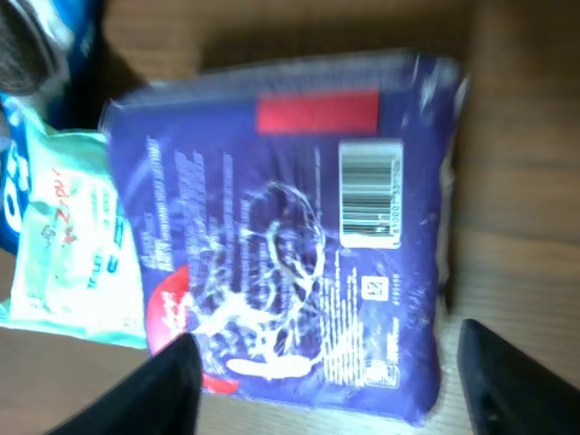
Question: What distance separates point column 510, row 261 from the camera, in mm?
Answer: Approximately 161 millimetres

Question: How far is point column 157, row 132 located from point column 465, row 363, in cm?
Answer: Approximately 11.7 centimetres

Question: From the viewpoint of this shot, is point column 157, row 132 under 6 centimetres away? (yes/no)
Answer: No

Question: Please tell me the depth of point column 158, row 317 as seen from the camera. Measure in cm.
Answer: Approximately 16.0 centimetres

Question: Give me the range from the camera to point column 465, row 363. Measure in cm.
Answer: Approximately 8.8 centimetres

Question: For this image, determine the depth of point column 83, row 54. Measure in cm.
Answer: Approximately 19.7 centimetres

